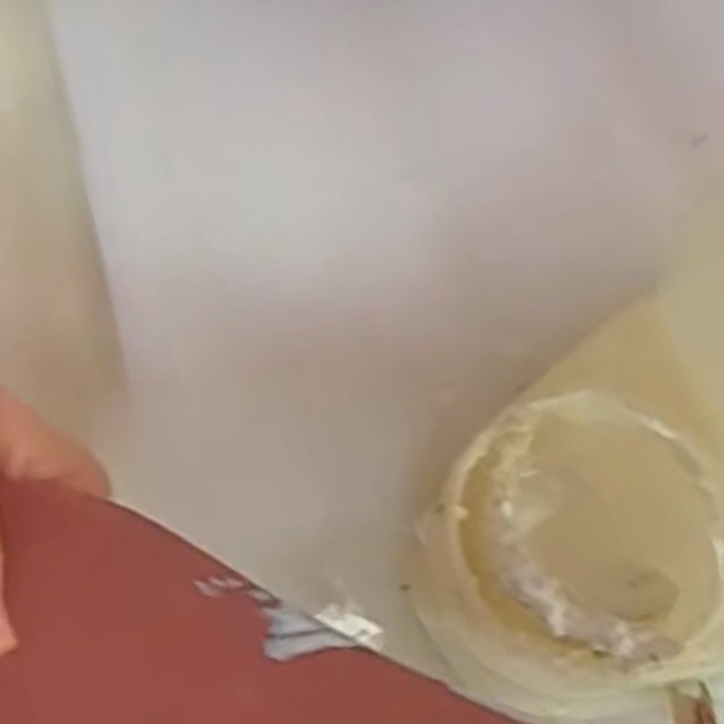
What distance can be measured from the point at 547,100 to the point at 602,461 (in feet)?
0.431

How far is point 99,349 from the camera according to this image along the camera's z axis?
0.986 ft

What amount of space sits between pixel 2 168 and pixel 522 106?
0.552 ft

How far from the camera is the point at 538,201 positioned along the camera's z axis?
31.0 centimetres

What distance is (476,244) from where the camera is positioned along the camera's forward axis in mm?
307

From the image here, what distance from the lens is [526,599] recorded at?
0.226 metres

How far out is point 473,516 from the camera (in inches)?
9.24

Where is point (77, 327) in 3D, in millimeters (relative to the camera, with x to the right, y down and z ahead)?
(-87, -10, 302)

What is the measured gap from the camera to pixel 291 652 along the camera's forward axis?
0.202 meters

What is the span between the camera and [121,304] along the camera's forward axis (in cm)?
30.6

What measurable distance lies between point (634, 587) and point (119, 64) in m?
0.228

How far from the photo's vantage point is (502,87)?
12.72 inches

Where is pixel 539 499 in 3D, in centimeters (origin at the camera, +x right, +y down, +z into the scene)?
(4.6, 3.6, 25.3)

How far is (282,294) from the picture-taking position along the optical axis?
1.011 ft

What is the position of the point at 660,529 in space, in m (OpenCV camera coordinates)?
(0.076, 0.043, 0.250)
